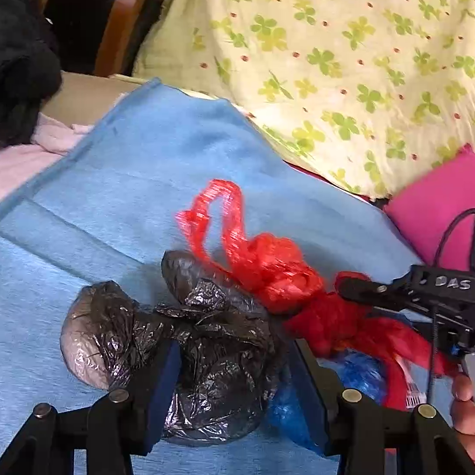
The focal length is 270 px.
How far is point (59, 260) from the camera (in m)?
0.170
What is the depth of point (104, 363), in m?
0.103
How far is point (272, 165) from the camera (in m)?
0.485
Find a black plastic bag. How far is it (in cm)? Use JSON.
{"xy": [229, 369], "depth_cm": 11.1}
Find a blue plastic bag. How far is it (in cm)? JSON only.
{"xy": [359, 372], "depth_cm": 12.2}
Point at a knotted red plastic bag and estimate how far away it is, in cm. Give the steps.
Pixel: (268, 266)
Endpoints: (194, 198), (300, 305)
Span in pixels = sqrt((300 - 194)^2 + (305 - 198)^2) = 151 px
Actual span: about 11.4 cm
Depth = focal length * actual span / span in pixels = 270 * 11.4 / 151 = 20.4 cm
